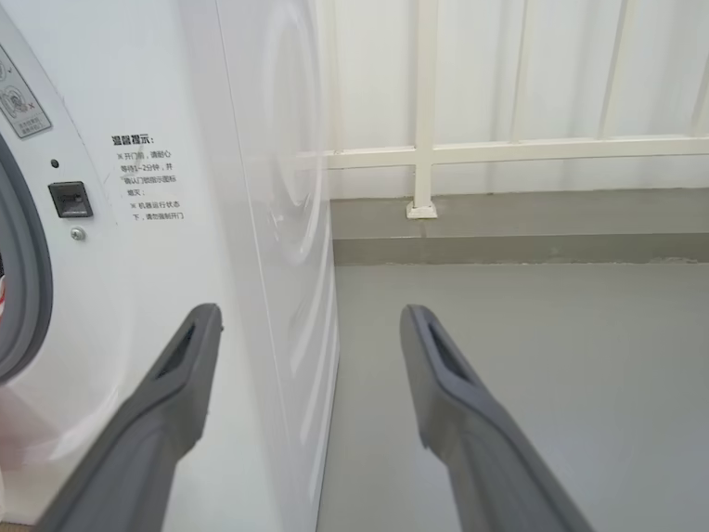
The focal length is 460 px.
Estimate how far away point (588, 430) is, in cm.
65.8
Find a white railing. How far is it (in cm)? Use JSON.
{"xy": [689, 143], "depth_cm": 102.7}
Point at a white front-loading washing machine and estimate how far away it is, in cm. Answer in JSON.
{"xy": [13, 94], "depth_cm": 25.0}
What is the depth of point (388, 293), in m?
1.033
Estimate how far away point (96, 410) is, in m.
0.361
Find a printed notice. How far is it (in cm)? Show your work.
Position in the image: (149, 187)
Endpoints: (142, 135), (157, 222)
Span in the image = √((157 - 142)² + (222 - 135)²) = 88 px
Real span ≈ 4.6 cm
Depth = focal length × real span / span in the image = 460 × 4.6 / 88 = 24.0 cm
